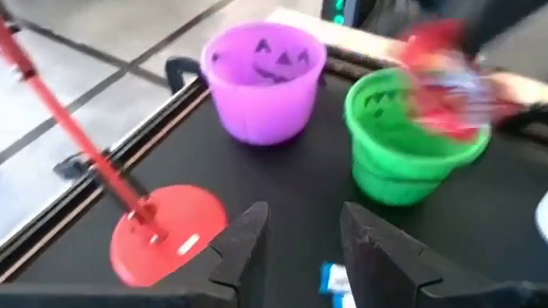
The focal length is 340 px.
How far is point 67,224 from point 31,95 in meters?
1.981

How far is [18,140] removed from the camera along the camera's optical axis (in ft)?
5.815

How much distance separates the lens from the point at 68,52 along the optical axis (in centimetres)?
231.5

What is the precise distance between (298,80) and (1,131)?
2016 mm

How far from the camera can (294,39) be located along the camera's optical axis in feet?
1.823

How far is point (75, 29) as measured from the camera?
251.4 centimetres

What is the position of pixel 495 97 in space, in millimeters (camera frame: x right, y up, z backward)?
(113, 28, -171)

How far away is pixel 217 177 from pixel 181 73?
0.266 meters

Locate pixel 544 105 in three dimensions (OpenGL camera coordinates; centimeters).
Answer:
(42.0, 7.6, -52.2)

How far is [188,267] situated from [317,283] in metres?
0.377

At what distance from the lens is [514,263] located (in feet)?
1.378

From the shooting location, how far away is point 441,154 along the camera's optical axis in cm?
46.4

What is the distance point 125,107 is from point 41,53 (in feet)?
3.061

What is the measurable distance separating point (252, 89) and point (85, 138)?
0.199 m

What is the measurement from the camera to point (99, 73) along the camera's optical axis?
2150 millimetres

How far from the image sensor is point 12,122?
1.869m

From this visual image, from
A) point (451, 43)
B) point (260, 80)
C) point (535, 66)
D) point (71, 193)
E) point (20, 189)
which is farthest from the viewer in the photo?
point (535, 66)

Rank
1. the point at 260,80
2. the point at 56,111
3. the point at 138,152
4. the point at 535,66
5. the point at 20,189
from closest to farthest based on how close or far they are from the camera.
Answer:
the point at 56,111
the point at 138,152
the point at 260,80
the point at 20,189
the point at 535,66

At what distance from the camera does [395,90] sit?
47.6 centimetres

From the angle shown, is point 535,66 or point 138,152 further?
point 535,66

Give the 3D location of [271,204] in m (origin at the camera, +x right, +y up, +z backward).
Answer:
(-0.003, -0.072, -0.484)

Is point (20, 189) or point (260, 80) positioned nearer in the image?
point (260, 80)
